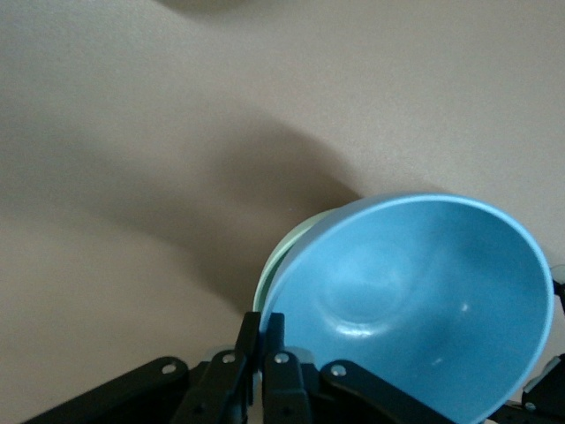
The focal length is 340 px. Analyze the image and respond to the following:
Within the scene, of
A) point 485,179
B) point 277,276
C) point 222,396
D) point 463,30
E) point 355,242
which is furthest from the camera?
point 485,179

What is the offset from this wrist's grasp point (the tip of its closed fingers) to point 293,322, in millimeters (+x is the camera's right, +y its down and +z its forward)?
(15, -4, 22)

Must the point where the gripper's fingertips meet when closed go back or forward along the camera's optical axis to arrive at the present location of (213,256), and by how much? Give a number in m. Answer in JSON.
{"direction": "forward", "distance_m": 0.086}

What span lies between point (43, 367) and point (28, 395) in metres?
0.029

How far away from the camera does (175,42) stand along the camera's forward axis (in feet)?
0.670

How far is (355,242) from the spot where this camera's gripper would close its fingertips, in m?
0.072

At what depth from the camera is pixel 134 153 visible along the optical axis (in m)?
0.221

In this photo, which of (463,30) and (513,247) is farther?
(463,30)

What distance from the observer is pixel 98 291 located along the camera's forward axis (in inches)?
9.79

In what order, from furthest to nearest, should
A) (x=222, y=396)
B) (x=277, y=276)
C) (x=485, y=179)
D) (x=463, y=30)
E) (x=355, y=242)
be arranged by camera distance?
1. (x=485, y=179)
2. (x=463, y=30)
3. (x=355, y=242)
4. (x=277, y=276)
5. (x=222, y=396)

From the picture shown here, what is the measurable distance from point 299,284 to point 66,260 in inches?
6.69

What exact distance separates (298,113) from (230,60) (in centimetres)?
5.3

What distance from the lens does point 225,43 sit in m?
0.208

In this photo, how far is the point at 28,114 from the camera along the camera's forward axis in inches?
8.15

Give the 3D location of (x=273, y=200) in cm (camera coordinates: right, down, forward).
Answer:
(-0.9, -1.1, 24.2)

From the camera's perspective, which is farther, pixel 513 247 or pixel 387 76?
pixel 387 76

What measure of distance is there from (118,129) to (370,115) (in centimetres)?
16.5

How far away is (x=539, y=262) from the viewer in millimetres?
149

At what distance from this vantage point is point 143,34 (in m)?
0.201

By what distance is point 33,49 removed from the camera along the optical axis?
0.197 metres

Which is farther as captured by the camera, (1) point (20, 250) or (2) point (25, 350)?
(2) point (25, 350)

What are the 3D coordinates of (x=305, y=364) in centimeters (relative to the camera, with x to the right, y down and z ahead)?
(0.7, 5.3, 12.3)

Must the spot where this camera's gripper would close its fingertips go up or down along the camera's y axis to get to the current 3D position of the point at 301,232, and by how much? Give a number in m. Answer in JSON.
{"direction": "up", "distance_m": 0.052}

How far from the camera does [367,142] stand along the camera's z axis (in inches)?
9.34

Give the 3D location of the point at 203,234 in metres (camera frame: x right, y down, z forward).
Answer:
(-0.058, 0.013, 0.244)

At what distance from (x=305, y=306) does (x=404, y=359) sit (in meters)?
0.067

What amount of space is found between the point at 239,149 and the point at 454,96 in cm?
15.2
